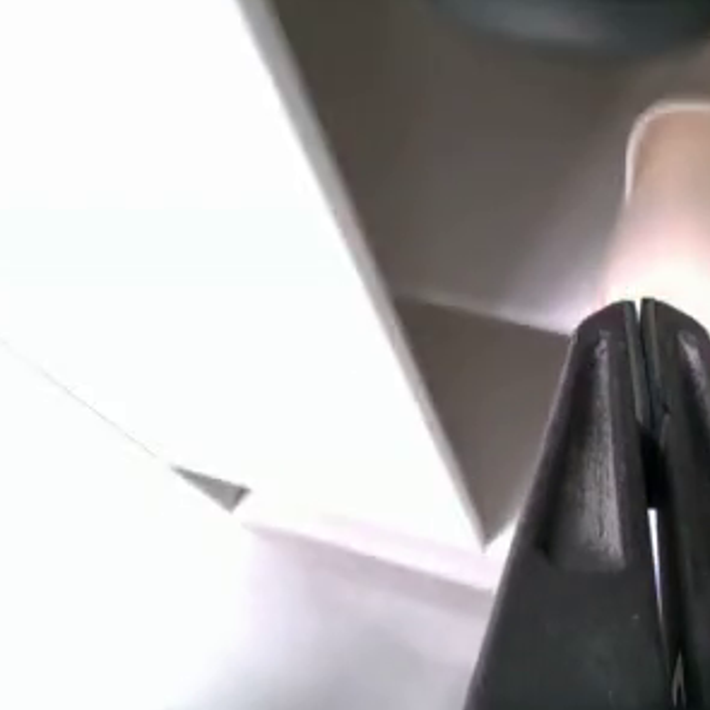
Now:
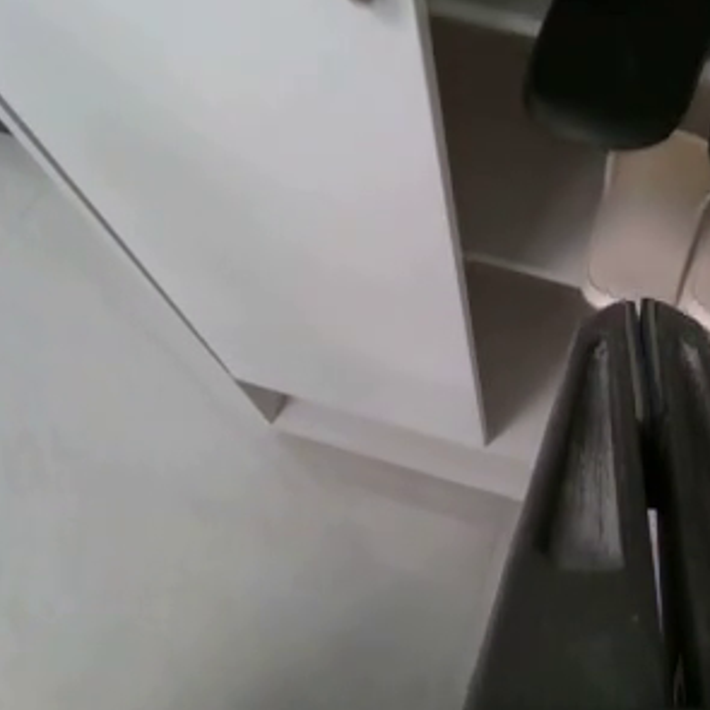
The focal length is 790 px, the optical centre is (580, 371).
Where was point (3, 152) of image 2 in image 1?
out of view
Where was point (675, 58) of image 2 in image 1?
out of view
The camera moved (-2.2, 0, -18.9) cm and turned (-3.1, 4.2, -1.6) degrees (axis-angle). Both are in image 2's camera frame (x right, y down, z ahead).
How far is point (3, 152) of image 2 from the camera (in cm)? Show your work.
Match in image 1: out of view, so can't triangulate
Depth: about 105.7 cm
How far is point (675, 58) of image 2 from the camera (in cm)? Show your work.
Match in image 1: out of view, so can't triangulate
Depth: about 39.6 cm
